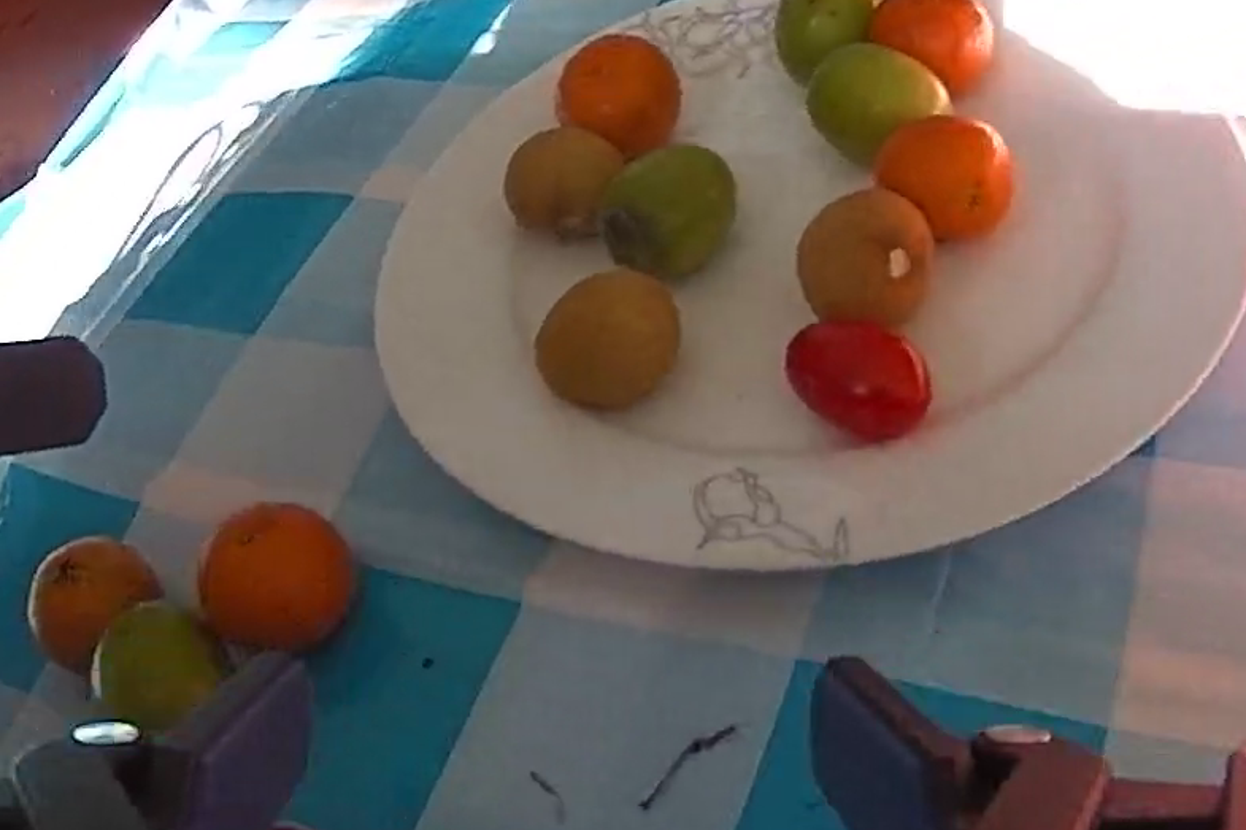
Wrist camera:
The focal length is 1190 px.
What's the tomato located at [857, 375]'s width in cm? Round it.
2 centimeters

Depth to the white plate, please. Measure in cm. Round it.
22 centimeters

Range to the tomato located at [857, 375] in cm? Round it.
21 centimeters

